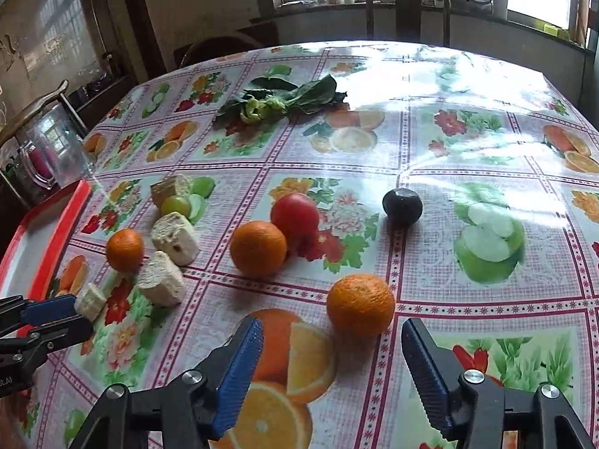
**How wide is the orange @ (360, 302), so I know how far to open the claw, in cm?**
3.4 cm

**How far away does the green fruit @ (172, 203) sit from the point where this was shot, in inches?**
8.2 in

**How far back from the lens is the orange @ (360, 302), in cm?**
13.1 cm

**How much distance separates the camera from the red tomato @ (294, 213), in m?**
0.176 m

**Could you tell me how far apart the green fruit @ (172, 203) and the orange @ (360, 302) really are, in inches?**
7.0 in

